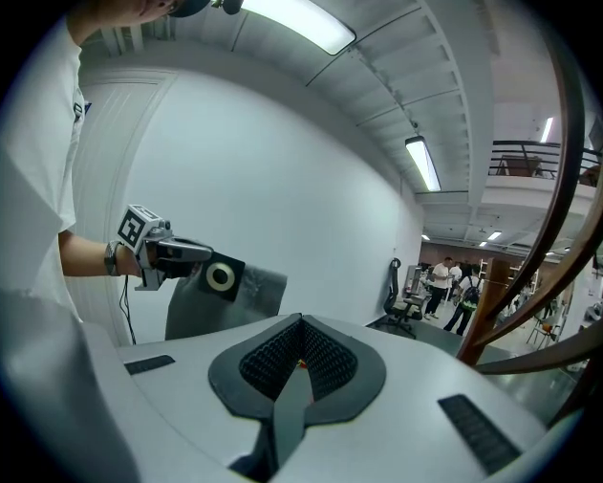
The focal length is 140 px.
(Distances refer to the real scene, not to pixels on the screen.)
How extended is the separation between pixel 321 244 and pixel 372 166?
46.29 inches

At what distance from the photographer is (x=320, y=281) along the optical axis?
124.2 centimetres

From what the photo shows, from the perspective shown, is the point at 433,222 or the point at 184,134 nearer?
the point at 184,134

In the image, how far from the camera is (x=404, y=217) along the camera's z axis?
2.196 metres

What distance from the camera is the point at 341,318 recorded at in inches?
59.08

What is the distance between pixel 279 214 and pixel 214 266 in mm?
725

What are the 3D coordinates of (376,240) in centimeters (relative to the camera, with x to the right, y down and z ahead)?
(93.1, -1.3, 168.4)

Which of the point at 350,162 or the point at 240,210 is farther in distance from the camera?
the point at 350,162

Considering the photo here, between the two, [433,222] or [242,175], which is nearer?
[242,175]

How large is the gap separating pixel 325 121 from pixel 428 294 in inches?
159.08

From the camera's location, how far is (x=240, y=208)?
32.17 inches

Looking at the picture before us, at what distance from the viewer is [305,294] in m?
1.163

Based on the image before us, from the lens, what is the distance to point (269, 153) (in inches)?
34.07

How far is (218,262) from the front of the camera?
0.281m

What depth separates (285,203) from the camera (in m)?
0.974

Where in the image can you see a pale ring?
(222,277)

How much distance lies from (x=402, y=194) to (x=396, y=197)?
334 mm

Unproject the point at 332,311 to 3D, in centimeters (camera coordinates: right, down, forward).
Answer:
(31.4, 72.0, 138.6)
